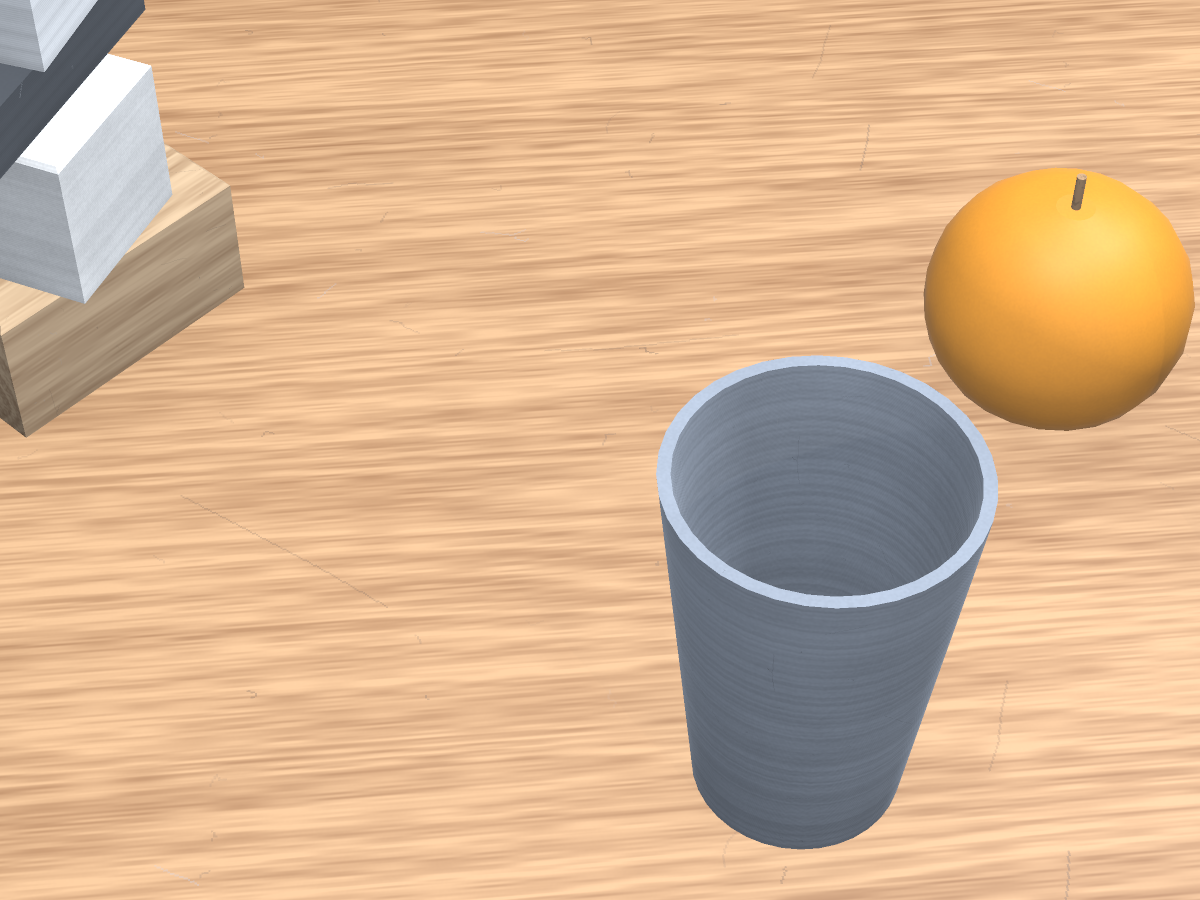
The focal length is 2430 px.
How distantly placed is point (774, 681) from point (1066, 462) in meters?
0.170

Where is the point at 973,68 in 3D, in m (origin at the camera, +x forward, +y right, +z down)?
(0.759, 0.117, -0.119)

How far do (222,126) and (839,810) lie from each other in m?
0.310

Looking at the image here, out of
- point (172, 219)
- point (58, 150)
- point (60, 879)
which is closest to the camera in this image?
point (60, 879)

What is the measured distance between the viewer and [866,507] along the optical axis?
0.549 meters

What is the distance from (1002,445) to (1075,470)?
2.0 cm

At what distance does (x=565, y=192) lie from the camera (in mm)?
718

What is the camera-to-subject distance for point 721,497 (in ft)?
1.774

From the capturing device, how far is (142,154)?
63.0 cm

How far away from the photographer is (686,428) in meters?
0.515

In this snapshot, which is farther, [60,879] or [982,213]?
[982,213]

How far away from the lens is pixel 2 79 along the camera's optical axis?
58.6 centimetres

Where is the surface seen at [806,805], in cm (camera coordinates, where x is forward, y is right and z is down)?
(54.4, 4.6, 8.0)

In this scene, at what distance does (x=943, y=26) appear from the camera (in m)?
0.773

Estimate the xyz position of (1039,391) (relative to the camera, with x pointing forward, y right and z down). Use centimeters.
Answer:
(61.8, 11.2, -1.5)

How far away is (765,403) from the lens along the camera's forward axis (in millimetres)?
531

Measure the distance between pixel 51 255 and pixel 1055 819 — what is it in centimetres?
28.4

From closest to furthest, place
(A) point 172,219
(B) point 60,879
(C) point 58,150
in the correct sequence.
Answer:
1. (B) point 60,879
2. (C) point 58,150
3. (A) point 172,219

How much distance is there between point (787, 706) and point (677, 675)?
0.282 ft

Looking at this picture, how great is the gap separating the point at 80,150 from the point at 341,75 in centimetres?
16.9

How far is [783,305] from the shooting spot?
0.685m

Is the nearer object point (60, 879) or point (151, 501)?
point (60, 879)
